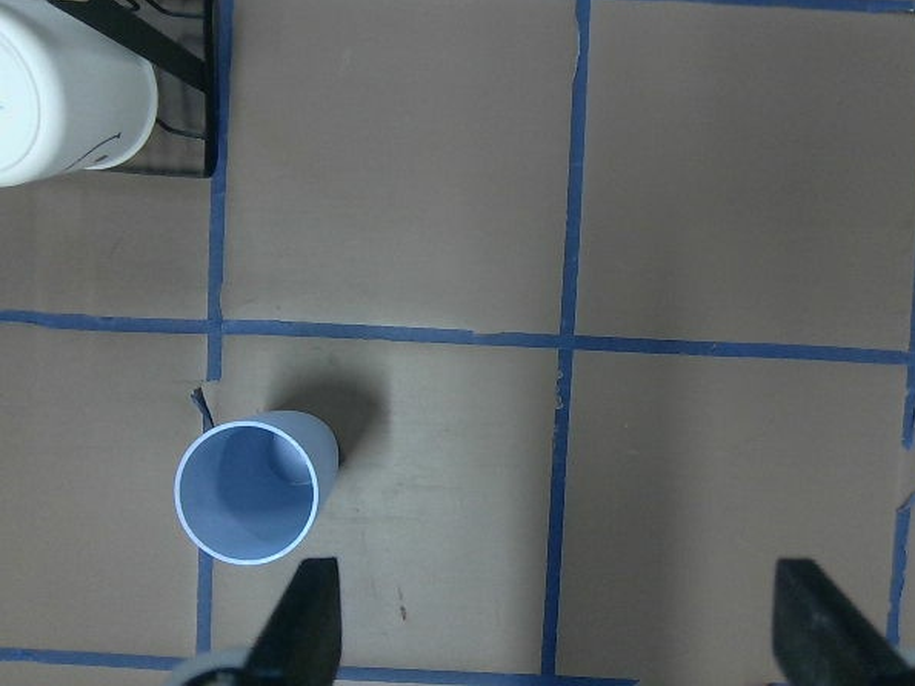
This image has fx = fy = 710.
Operator: how far do the fingers have to go forward to get to the cup near [254, 479]
A: 22.2 inches B: 6.3 inches C: 41.8 inches D: 11.8 inches
Robot: D
Operator: You're trying to reach the cup near [254, 479]. Move left or right?
A: right B: left
Robot: B
